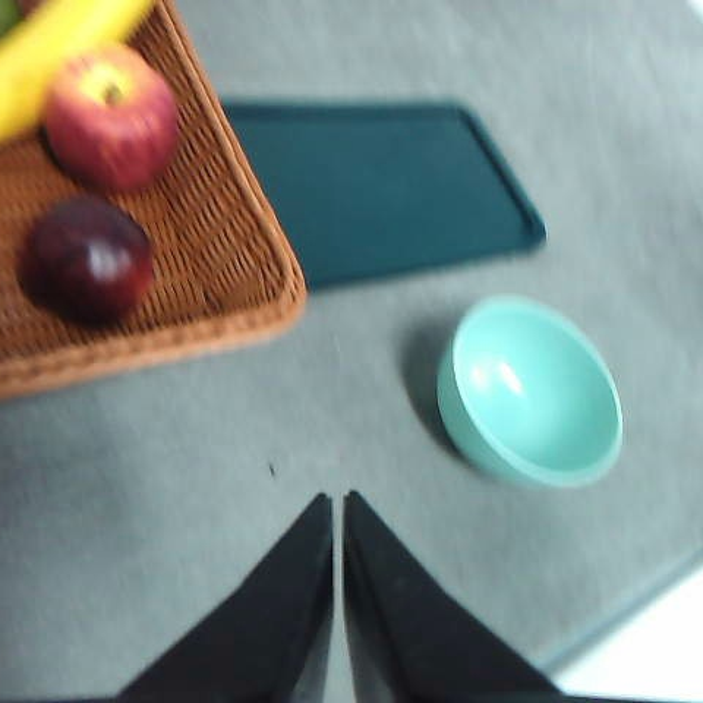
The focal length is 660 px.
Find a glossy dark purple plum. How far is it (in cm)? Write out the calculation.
Location: (87, 259)
Endpoints: (60, 316), (114, 207)
Size in pixels = sqrt((114 - 60)**2 + (316 - 207)**2) = 122 px
Real size ~ 5.9 cm
Depth = focal length * real size / size in pixels = 660 * 5.9 / 122 = 31.9 cm
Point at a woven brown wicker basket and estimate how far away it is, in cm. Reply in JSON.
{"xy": [233, 236], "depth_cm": 37.7}
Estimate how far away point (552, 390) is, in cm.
45.2
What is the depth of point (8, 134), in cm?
36.2
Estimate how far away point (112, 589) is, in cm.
30.7
